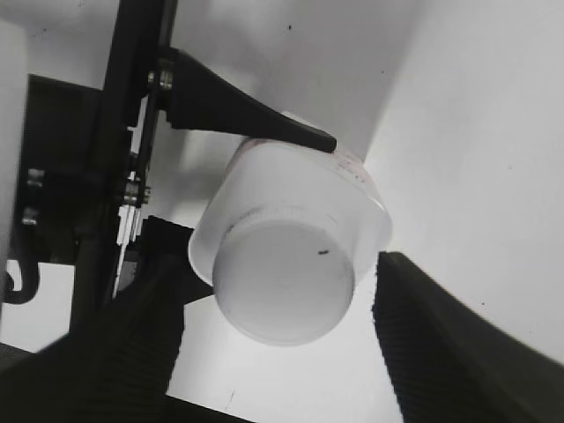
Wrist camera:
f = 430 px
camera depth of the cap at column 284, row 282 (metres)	0.111
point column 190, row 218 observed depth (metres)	0.238
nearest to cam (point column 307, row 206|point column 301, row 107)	point column 307, row 206
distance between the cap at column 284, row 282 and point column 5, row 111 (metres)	0.070
